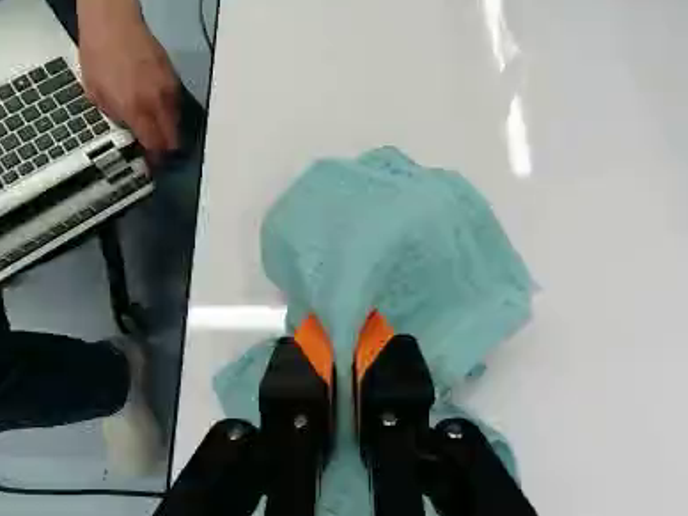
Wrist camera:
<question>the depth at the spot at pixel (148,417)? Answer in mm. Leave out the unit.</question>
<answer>909</answer>
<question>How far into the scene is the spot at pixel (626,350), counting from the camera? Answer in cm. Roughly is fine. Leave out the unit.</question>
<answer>25</answer>
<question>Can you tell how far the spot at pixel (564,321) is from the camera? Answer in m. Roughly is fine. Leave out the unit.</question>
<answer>0.25</answer>
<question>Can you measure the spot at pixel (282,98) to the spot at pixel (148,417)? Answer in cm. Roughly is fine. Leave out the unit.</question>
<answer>85</answer>
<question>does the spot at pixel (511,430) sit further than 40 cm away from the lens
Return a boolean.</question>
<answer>false</answer>
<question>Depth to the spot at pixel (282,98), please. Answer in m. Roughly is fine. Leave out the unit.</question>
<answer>0.31</answer>
